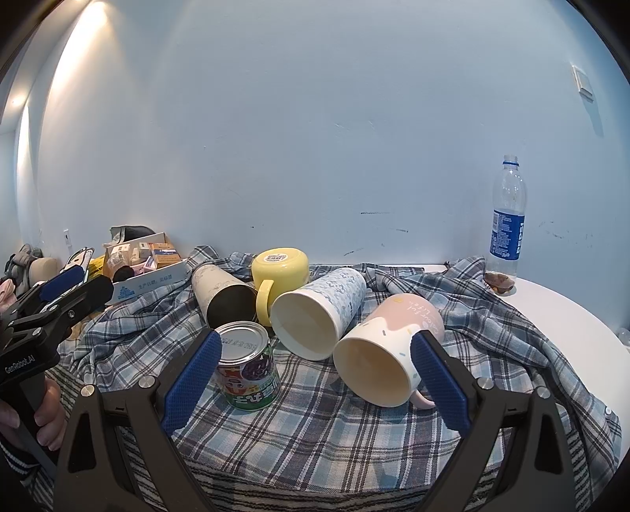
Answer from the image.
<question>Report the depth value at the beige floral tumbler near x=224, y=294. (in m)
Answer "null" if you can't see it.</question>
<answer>0.308 m</answer>
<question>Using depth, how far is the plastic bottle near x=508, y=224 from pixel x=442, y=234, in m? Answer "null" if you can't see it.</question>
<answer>0.171 m</answer>
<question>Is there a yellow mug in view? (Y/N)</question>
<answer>Y</answer>
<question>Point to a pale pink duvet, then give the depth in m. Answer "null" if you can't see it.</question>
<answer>null</answer>
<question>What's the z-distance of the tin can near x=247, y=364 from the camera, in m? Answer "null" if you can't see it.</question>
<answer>0.188 m</answer>
